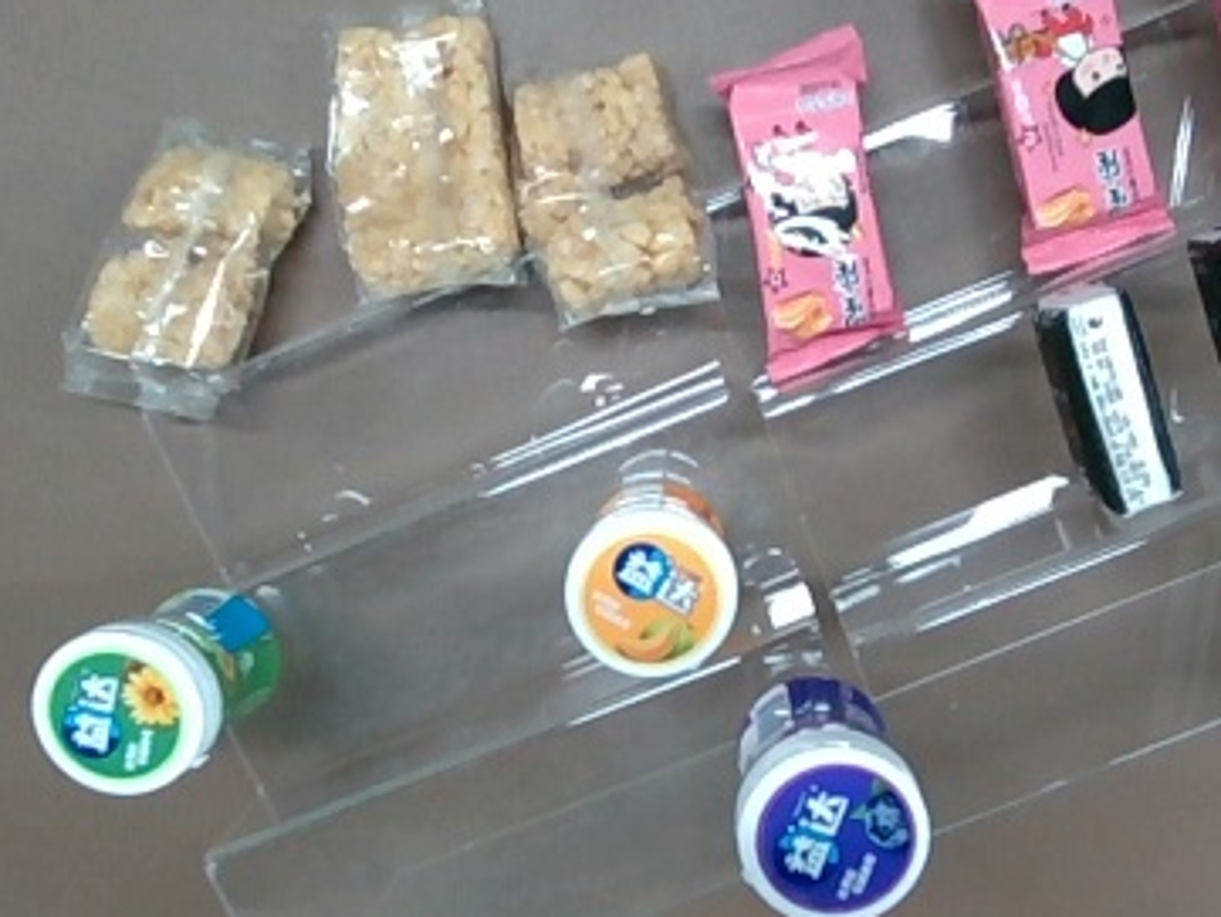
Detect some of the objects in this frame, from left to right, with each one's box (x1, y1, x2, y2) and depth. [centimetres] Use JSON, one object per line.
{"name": "small white bottle", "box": [565, 450, 741, 677], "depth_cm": 41.3}
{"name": "pink snack package", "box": [714, 27, 903, 386], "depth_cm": 49.6}
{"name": "black snack package", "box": [1035, 284, 1180, 518], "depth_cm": 42.7}

